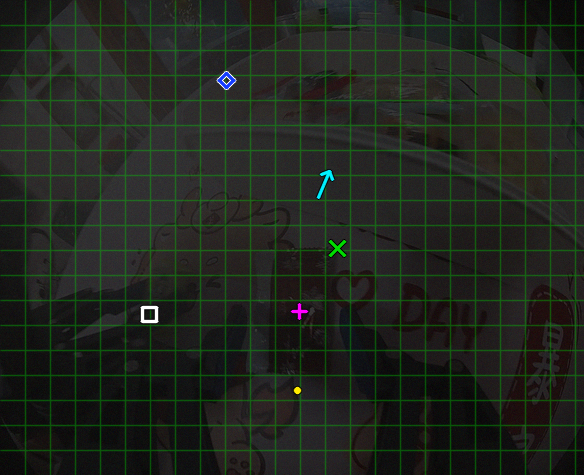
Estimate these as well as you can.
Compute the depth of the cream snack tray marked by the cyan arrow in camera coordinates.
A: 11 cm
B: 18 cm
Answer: A
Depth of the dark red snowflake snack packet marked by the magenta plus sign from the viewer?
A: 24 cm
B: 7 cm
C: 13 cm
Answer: C
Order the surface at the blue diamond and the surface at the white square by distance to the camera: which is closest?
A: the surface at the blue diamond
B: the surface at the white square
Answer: B
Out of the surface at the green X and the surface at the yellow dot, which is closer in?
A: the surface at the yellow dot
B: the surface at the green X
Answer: A
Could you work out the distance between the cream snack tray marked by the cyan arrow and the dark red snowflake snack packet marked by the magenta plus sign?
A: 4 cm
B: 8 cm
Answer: B
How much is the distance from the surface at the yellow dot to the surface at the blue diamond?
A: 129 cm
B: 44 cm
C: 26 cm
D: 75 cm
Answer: C
